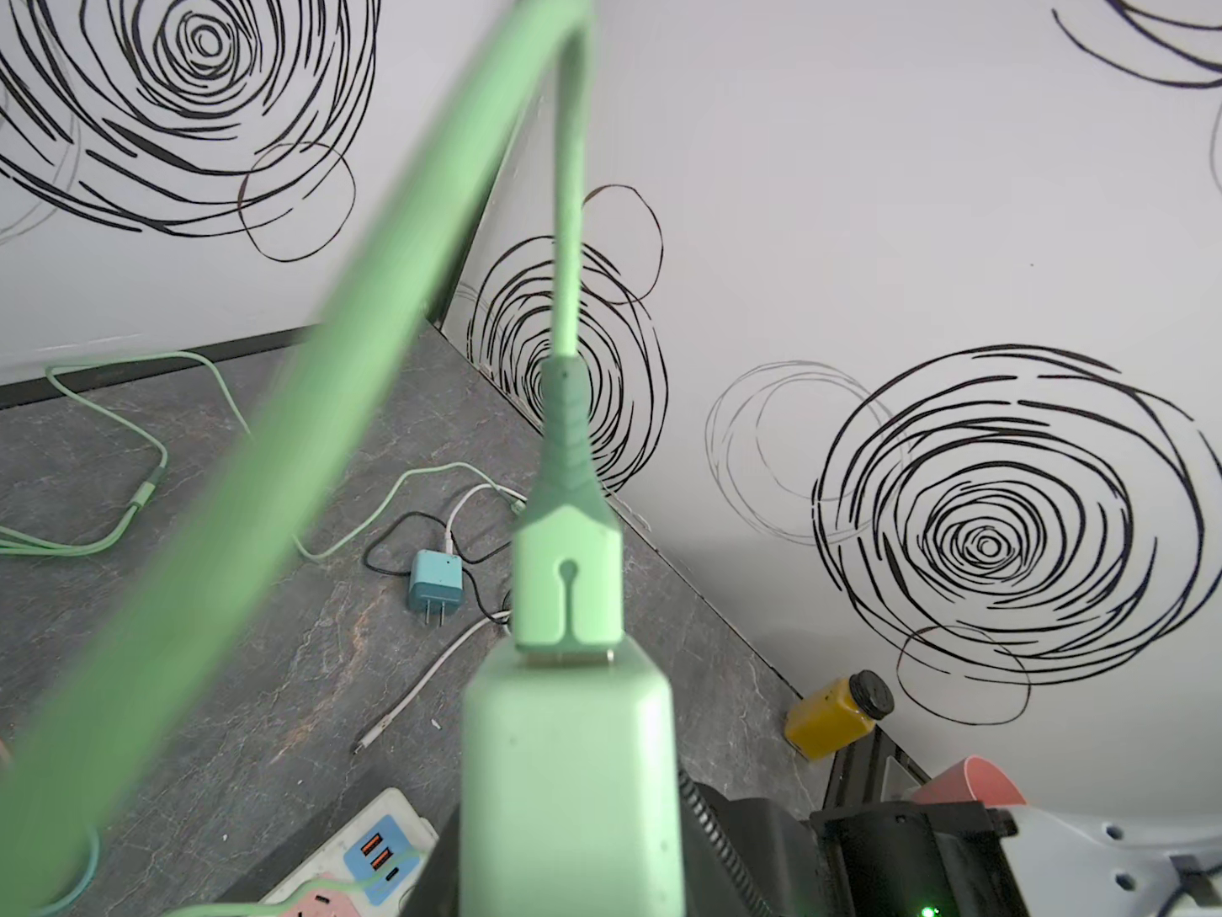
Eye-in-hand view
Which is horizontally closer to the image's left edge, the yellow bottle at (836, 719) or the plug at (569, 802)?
the plug
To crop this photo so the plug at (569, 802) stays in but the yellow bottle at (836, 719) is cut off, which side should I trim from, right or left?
right
